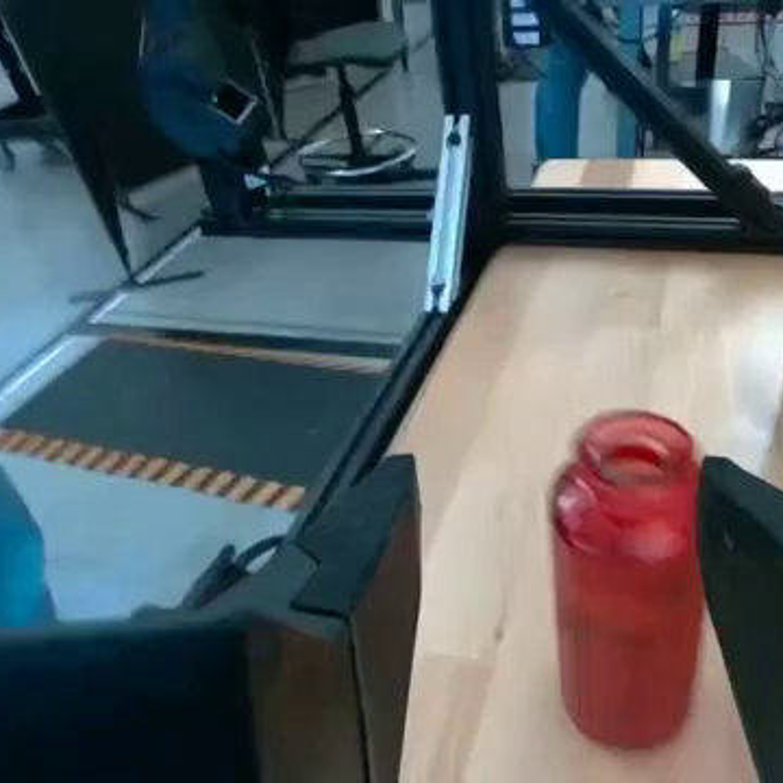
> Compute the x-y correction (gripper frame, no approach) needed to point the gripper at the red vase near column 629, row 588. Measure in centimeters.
You'd move 3.0 cm right and 7.2 cm down.
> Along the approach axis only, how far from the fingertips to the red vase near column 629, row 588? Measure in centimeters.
About 7.7 cm.
